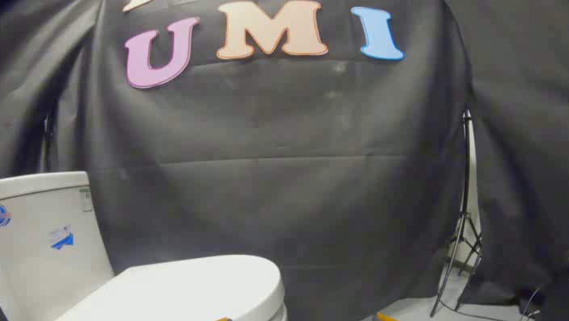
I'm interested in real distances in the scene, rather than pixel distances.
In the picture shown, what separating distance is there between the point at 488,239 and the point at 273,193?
83.6cm

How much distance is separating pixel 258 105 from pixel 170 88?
33.3cm

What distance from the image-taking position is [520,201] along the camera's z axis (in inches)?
26.39

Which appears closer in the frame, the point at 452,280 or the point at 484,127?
the point at 484,127

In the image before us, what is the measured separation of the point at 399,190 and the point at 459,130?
376 millimetres

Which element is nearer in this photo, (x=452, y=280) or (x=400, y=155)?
(x=400, y=155)

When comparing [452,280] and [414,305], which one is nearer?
[414,305]

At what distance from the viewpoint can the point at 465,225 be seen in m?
0.945

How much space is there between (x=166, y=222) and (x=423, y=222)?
88.1 cm

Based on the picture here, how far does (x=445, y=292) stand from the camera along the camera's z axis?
2.921 ft

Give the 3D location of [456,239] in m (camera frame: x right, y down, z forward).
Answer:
(0.725, 0.336, 0.892)

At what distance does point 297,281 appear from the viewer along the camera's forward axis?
0.763 meters

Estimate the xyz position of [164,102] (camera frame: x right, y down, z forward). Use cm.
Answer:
(-41.1, -25.1, 84.3)

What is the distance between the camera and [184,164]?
80.9 centimetres

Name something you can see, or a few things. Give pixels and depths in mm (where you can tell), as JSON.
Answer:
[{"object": "tank", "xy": [35, 244]}, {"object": "light stand", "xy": [462, 244]}, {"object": "black cloth wall", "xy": [281, 164], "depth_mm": 803}, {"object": "white toilet", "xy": [136, 301]}]

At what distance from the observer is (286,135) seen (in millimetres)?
816

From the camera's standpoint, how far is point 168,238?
0.786m

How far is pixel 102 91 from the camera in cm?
84.7
